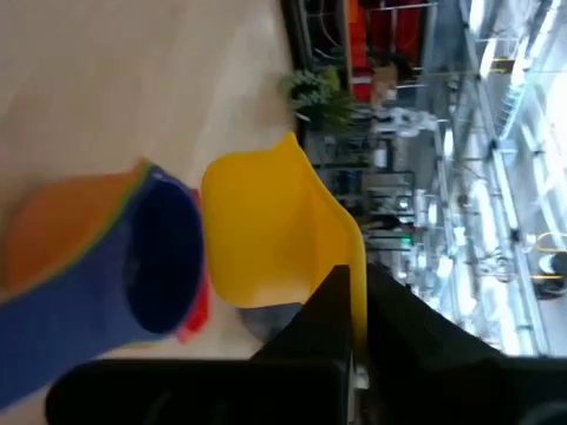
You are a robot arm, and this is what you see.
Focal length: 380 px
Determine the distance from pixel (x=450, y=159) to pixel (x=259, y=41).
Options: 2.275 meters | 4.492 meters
4.492 meters
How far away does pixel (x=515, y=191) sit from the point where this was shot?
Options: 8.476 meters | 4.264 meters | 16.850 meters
4.264 meters
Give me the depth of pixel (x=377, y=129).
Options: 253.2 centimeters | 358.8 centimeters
358.8 centimeters
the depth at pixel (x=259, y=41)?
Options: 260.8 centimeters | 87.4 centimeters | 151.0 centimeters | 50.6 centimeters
50.6 centimeters
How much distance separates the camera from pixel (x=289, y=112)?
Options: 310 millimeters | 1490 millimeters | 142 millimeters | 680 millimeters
680 millimeters
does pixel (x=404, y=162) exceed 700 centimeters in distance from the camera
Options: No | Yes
No
